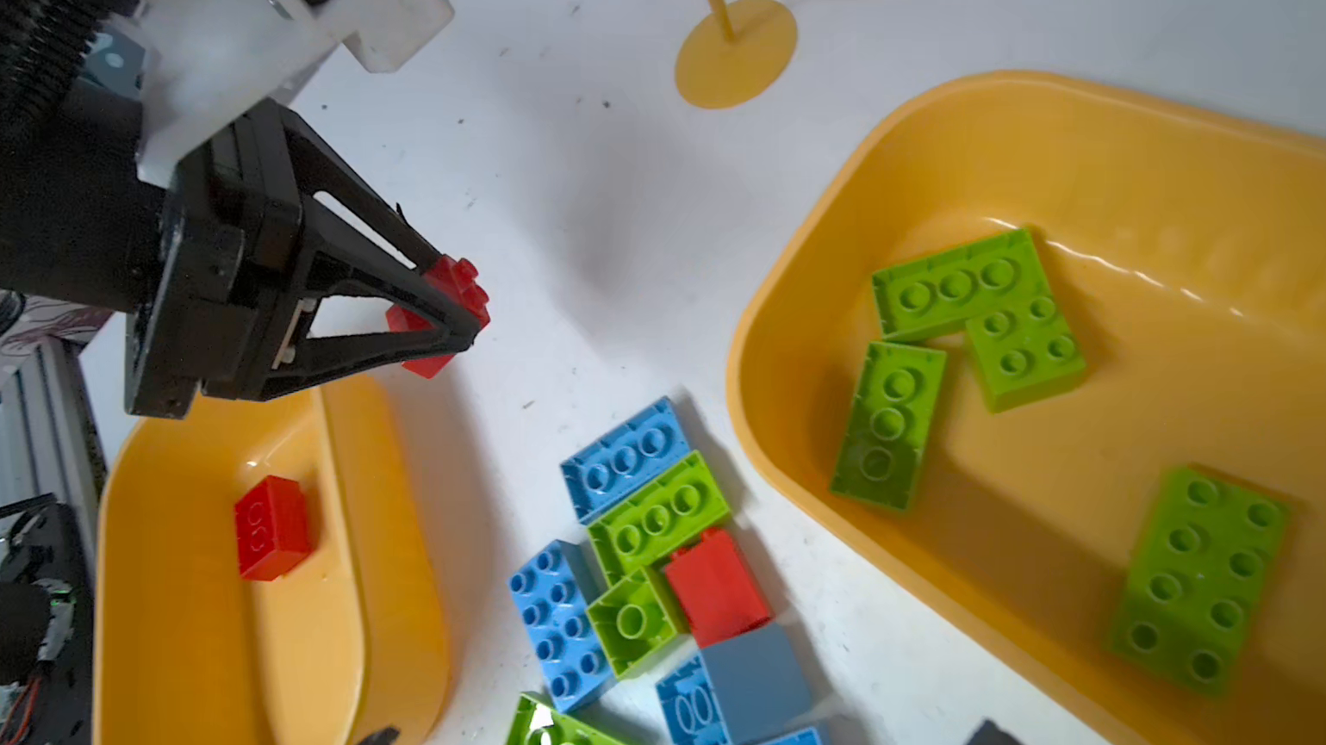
**Question:** If you cut out the green brick near x=1210, y=541 and the blue lego near x=733, y=695 and pasted them in a row keeping their left-to-right order, which would be leftmost, the green brick near x=1210, y=541 or the blue lego near x=733, y=695?
1: the blue lego
2: the green brick
**Answer:** 1

**Question:** If a vertical line swept across the image from right to left, which would it hit last: the green brick near x=1210, y=541 or the blue lego near x=733, y=695?
1: the blue lego
2: the green brick
**Answer:** 1

